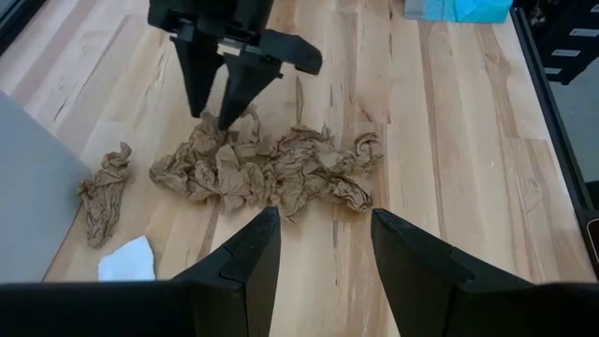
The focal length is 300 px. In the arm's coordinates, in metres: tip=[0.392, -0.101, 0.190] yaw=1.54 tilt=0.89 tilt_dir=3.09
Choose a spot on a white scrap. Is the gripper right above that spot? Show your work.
White scrap: pixel (126, 262)
Spot straight below the gripper: (310, 301)
Gap right in the image ≈ -0.171 m
Gap up in the image ≈ 0.034 m
Image right, in the arm's axes = (cos(yaw), sin(yaw)) = (cos(1.54), sin(1.54)) = (0.031, 1.000)
Image up, in the arm's axes = (-sin(yaw), cos(yaw)) = (-1.000, 0.031)
Move = gap right × image right + gap up × image up = -0.171 × (0.031, 1.000) + 0.034 × (-1.000, 0.031) = (-0.039, -0.170) m
Target = tip + move = (0.392, -0.101) + (-0.039, -0.170) = (0.353, -0.271) m
Length of the move = √((-0.039)² + (-0.170)²) = 0.174 m
Lined up (within 0.02 m)? 0.174 ≥ 0.02, so no
